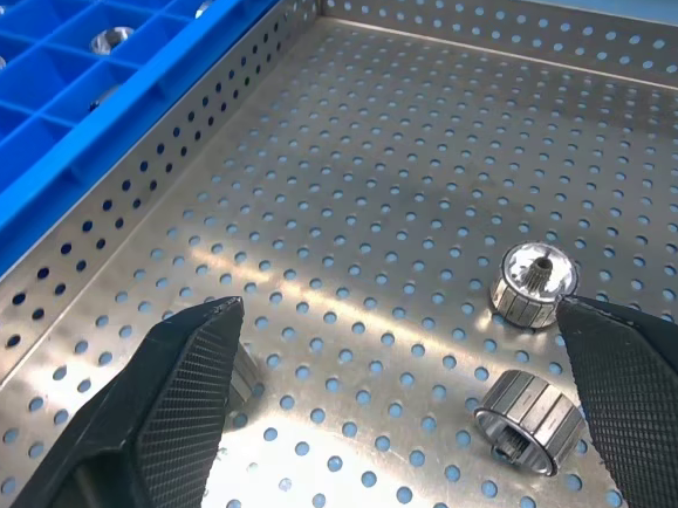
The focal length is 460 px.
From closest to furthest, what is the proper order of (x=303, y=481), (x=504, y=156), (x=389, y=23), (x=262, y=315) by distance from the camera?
1. (x=303, y=481)
2. (x=262, y=315)
3. (x=504, y=156)
4. (x=389, y=23)

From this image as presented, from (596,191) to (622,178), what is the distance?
2.4cm

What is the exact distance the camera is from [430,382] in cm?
22.9

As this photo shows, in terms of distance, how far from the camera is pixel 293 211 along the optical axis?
0.297 m

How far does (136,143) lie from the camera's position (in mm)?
274

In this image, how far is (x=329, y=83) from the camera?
0.377 metres

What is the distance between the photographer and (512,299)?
0.236 metres

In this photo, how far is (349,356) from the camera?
23.8cm

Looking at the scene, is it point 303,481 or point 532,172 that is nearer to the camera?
point 303,481

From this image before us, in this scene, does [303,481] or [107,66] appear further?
[107,66]

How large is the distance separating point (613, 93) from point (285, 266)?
0.288m

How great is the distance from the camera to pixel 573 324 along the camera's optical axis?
0.096 m

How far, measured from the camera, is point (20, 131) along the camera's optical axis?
28.1 cm

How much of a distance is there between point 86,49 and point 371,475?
1.219ft

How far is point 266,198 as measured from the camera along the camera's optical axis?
0.303 metres

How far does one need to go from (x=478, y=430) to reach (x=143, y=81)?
0.864 feet

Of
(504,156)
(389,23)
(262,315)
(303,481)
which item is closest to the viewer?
(303,481)

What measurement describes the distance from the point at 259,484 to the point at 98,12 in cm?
36.9

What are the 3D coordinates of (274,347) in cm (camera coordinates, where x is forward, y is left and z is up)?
(24.1, 3.3, -4.8)

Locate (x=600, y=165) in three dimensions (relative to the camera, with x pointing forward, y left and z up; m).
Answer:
(0.309, -0.175, 0.059)

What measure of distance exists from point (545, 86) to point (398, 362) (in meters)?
0.261

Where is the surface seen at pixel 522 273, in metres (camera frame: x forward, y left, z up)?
(0.239, -0.095, -0.010)

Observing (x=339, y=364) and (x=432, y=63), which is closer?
(x=339, y=364)
